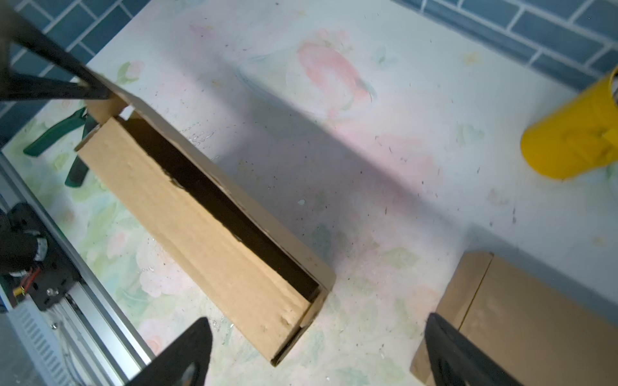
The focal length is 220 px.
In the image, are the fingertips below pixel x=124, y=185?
yes

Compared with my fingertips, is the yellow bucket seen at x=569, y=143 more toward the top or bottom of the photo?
top

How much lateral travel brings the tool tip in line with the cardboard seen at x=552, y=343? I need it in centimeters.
25.9 cm to the right

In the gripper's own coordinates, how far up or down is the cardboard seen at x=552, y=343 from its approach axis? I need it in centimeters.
14.5 cm down

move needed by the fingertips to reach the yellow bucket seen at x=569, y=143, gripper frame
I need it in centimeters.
32.1 cm to the right, 2.7 cm up, 20.8 cm forward

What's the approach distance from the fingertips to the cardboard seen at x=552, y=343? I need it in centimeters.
about 8.0 cm

